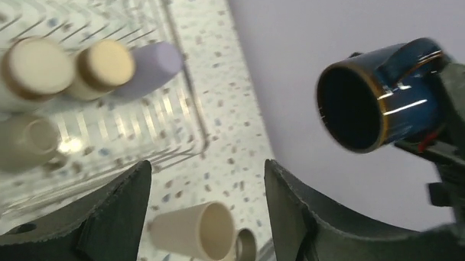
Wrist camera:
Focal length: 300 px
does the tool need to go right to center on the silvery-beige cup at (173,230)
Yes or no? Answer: no
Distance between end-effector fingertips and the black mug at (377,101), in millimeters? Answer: 101 mm
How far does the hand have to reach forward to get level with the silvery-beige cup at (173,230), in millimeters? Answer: 91 mm
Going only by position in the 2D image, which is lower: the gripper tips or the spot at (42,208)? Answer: the spot at (42,208)
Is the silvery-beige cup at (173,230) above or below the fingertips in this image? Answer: below
